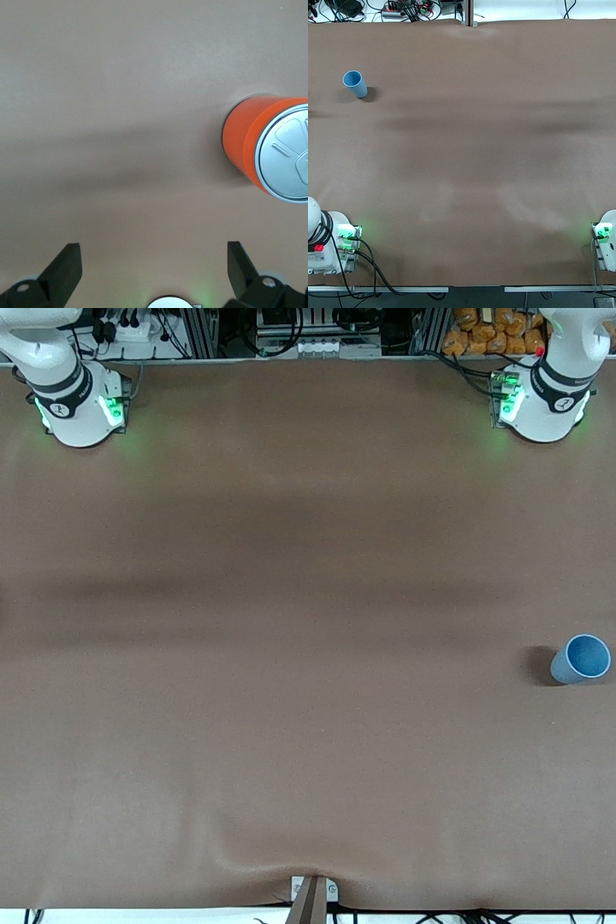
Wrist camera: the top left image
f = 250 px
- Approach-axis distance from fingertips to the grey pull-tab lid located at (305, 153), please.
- 229 mm.
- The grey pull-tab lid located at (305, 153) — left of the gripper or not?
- No.
